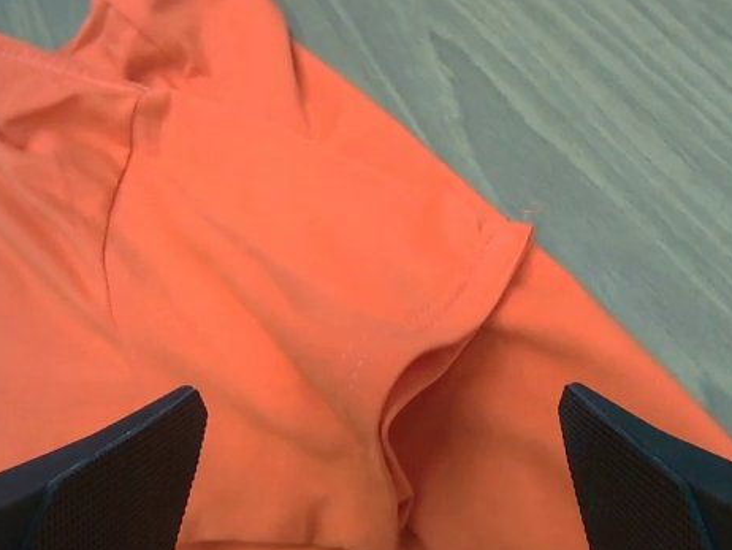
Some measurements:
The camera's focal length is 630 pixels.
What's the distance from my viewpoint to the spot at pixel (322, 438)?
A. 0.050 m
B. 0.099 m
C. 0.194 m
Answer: C. 0.194 m
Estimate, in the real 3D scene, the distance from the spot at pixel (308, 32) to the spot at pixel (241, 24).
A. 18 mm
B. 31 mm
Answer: B. 31 mm
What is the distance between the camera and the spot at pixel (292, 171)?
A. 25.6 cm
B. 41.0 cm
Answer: A. 25.6 cm
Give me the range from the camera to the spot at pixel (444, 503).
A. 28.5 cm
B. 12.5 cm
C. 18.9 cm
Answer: C. 18.9 cm
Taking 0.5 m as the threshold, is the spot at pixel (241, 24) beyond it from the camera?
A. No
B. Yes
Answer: A. No
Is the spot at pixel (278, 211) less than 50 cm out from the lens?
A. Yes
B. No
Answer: A. Yes
